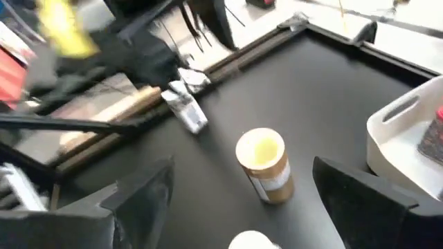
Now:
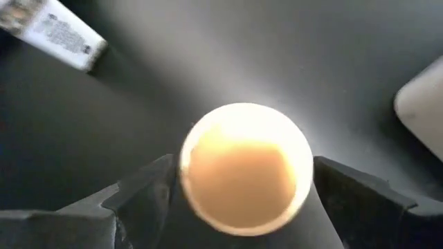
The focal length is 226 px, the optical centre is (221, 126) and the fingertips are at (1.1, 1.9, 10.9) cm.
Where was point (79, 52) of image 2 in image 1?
[195, 123]
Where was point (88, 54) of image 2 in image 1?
[198, 125]
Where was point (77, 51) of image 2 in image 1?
[195, 123]
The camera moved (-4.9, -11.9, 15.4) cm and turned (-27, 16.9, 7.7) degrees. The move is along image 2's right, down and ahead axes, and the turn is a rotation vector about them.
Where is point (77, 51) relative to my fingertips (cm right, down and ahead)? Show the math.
Same point in image 1: (195, 123)
Lens distortion: too large to triangulate
Depth ~ 23.3 cm
Right of the camera ~ -15.0 cm
Down from the camera ~ -7.8 cm
Offset = (right, down, depth) - fingertips = (-15.0, -7.8, 23.3) - (1.1, 1.9, 10.9) = (-16.1, -9.7, 12.4) cm
Between the fingers? no
